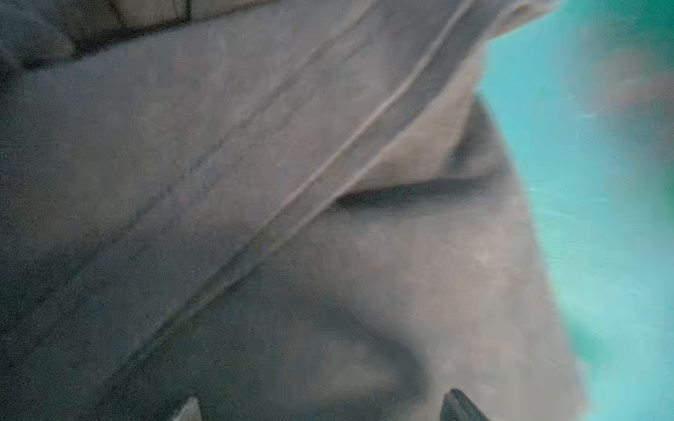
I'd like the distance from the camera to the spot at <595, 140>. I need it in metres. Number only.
0.168
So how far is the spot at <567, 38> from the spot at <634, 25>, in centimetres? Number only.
5.1
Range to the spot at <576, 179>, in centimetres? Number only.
16.2
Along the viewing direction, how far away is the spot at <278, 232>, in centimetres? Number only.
9.6
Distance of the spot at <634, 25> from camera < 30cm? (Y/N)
Y
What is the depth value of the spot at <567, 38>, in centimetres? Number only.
16.5
